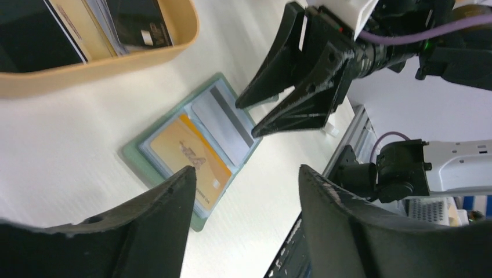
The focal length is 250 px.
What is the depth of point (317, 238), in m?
0.108
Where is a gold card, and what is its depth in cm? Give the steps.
Pixel: (180, 146)
Edge pixels: (165, 128), (221, 191)
Span in pixels = √((221 − 165)² + (191 − 128)²) = 84 px
Physical span ≈ 8.5 cm
Distance = focal length × physical span / span in pixels = 250 × 8.5 / 84 = 25.3 cm
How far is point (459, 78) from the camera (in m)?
0.245
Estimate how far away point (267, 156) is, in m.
0.347
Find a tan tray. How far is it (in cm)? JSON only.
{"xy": [21, 85], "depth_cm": 15.1}
